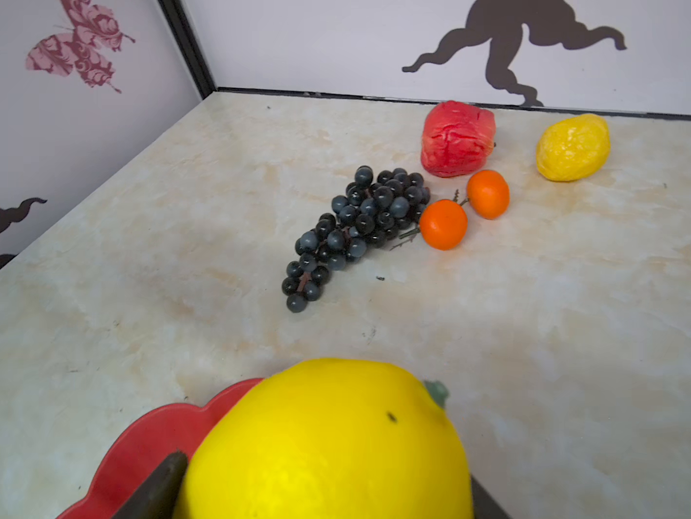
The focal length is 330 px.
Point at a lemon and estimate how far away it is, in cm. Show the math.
Position in the image: (574, 147)
Endpoints: (564, 120), (581, 178)
Apparent span = sqrt((581 - 564)**2 + (178 - 120)**2) = 60 px
True span ~ 5.3 cm
Distance = focal length * true span / apparent span = 330 * 5.3 / 60 = 29.1 cm
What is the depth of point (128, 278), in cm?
41.0
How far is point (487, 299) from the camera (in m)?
0.277
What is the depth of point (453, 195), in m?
0.355
